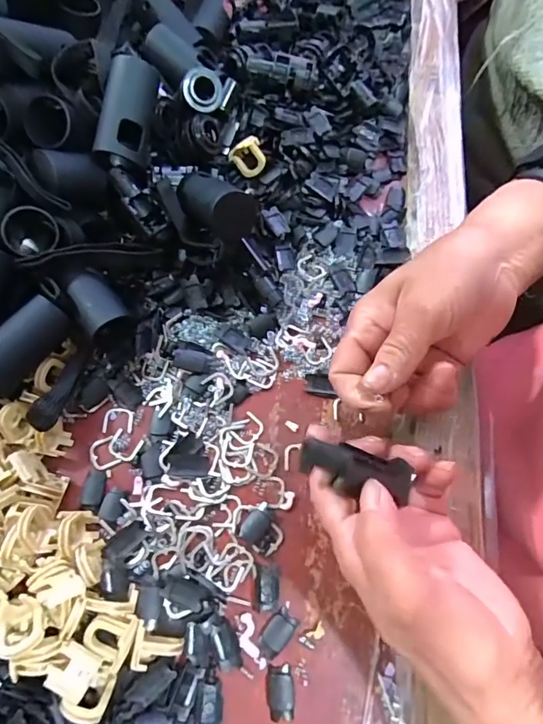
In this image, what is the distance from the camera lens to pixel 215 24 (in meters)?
0.417

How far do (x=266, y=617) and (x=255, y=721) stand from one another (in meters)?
0.047

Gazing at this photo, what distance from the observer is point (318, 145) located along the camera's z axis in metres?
0.348

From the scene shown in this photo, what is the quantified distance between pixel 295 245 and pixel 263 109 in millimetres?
107

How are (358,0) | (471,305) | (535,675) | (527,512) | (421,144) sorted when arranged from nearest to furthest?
(535,675) → (471,305) → (527,512) → (421,144) → (358,0)

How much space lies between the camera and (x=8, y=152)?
0.269 metres

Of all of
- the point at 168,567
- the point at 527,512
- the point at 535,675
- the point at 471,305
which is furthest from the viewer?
the point at 527,512

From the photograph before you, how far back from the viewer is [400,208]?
35.0 cm

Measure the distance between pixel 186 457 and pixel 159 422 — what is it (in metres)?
0.030

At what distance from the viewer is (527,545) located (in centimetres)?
28.9

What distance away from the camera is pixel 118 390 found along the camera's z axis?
0.972ft

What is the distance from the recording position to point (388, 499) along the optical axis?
0.196 meters

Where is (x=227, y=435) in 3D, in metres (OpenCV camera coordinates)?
(-0.028, 0.047, 0.291)

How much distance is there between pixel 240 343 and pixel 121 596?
164mm

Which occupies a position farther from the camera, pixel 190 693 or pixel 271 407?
pixel 271 407

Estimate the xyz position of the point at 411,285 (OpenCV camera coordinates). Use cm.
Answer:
(7.0, -3.8, 23.0)

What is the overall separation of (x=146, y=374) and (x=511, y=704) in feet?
0.816

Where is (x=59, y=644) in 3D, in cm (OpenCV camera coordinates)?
(-10.5, 14.0, 22.7)

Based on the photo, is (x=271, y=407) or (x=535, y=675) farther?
(x=271, y=407)

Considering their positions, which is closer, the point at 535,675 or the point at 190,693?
the point at 535,675

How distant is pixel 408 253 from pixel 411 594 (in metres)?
0.233

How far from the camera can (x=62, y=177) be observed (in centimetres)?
28.6

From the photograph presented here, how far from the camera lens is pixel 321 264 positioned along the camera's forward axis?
33.2cm
